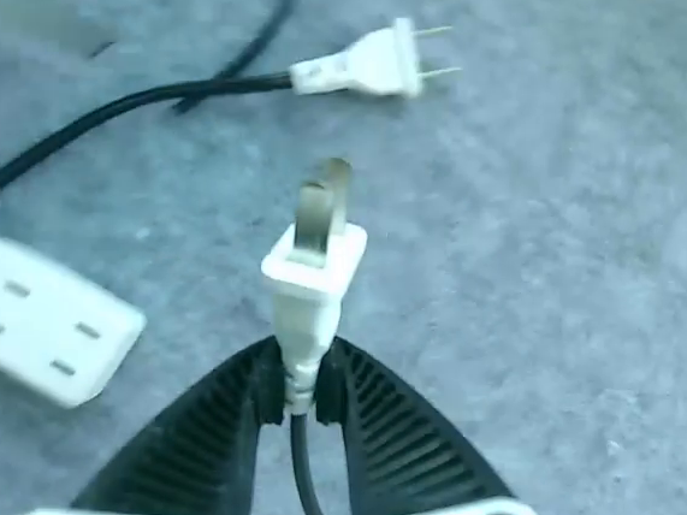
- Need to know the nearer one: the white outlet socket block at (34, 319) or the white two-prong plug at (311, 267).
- The white two-prong plug.
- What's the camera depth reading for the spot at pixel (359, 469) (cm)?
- 9.1 cm.
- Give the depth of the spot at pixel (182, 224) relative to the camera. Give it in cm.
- 16.9 cm.
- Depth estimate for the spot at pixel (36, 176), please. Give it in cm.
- 16.6 cm.
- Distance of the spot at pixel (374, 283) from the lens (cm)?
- 17.4 cm.
